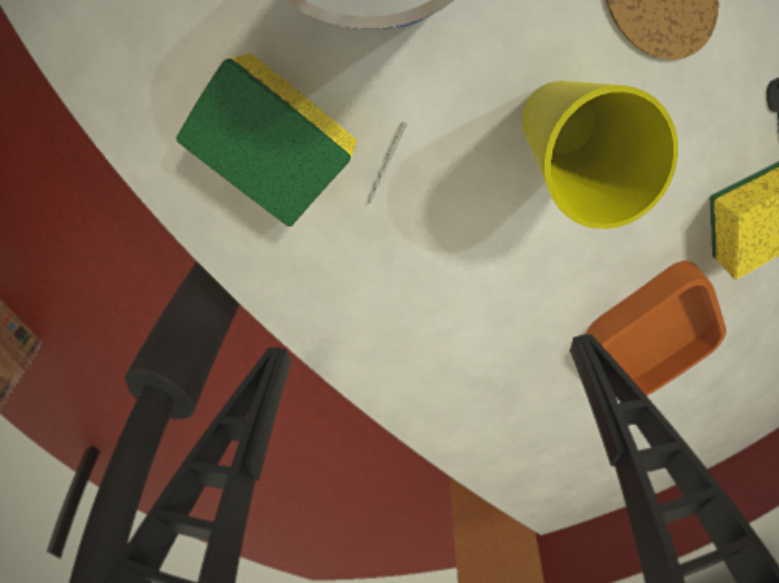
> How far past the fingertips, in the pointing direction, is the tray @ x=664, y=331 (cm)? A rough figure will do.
17cm.
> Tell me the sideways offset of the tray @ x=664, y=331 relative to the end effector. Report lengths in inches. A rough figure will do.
Right by 10in.
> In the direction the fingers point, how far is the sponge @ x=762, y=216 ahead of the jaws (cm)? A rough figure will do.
13cm.
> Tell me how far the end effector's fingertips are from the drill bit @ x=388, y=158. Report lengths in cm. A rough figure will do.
16cm.
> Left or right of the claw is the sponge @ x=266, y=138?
Left.
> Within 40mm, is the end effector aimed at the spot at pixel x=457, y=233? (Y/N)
N.
